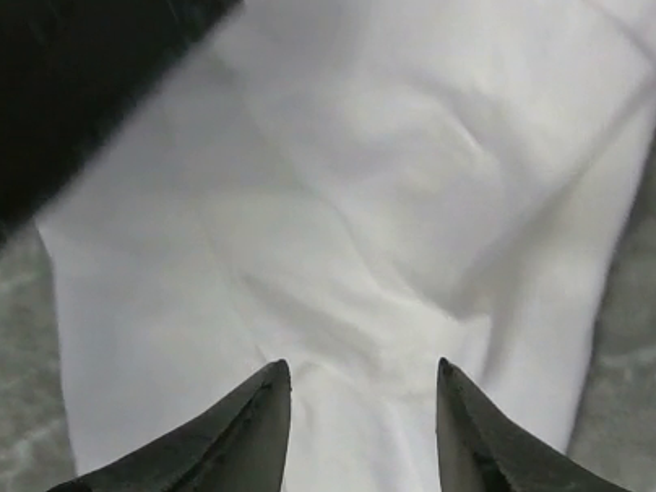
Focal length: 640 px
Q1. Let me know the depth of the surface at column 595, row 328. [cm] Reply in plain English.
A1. The surface at column 595, row 328 sits 20.3 cm from the camera.

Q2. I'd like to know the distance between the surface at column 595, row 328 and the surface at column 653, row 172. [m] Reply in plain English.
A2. The distance from the surface at column 595, row 328 to the surface at column 653, row 172 is 0.053 m.

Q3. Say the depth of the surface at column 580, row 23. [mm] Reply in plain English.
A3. Relative to the camera, the surface at column 580, row 23 sits at a depth of 180 mm.

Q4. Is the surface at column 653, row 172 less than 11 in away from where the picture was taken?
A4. Yes

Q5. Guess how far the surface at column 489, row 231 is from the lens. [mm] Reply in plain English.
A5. The surface at column 489, row 231 lies at roughly 208 mm from the camera.

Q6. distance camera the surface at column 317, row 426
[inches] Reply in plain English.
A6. In this image, the depth of the surface at column 317, row 426 is roughly 10.2 in.

